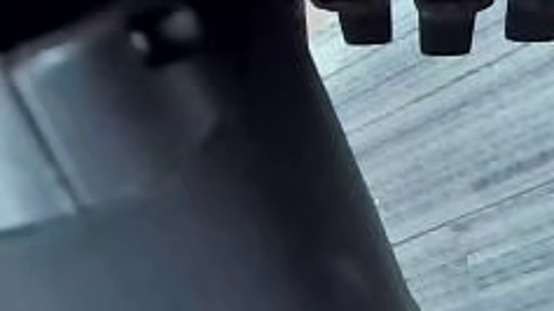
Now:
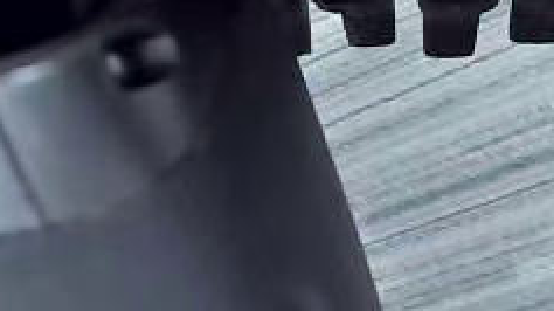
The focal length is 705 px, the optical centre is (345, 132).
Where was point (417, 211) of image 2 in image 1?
[529, 173]
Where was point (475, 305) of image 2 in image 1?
out of view
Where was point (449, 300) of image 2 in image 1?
out of view
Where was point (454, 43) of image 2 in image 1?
on the gripper
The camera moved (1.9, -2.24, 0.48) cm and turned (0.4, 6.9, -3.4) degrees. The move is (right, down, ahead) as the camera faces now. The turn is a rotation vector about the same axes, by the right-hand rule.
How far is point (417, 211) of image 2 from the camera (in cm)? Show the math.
Same point in image 1: (529, 173)
Lens distortion: small
Without the rotation = (529, 173) rotated by (-0.4, -6.9, 3.4) degrees = (438, 185)
Parallax in y = 185 - 211 = -26 px
Pixels from centre = 185 - 132 = 53 px
Depth = (focal length * move down - pixels from centre * move ahead) / parallax = (705 * (-2.24) - 53 * 0.48) / (-26) = (-1579.2 - 25.44) / (-26) = -1604.64 / (-26) = 61.7 cm
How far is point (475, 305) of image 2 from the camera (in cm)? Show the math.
Same point in image 1: out of view, so can't triangulate
Depth by eye ~ 60.1 cm
